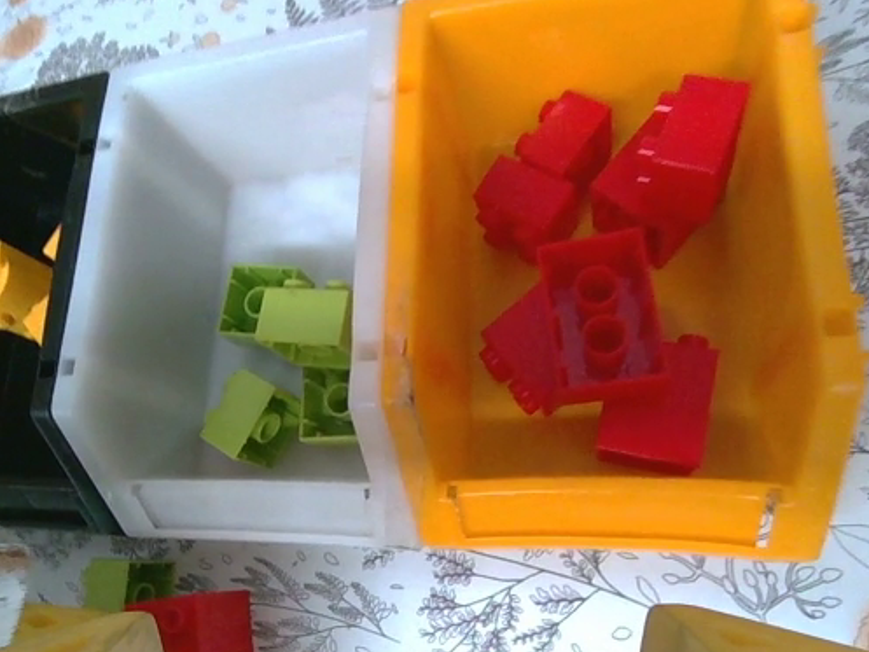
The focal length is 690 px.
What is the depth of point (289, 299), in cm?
23.1
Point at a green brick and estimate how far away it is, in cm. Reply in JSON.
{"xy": [118, 582], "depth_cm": 26.5}
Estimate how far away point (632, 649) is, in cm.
23.1
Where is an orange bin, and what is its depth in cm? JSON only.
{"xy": [518, 495], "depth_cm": 21.0}
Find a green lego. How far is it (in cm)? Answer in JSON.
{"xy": [254, 423], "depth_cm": 25.9}
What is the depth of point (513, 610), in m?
0.25
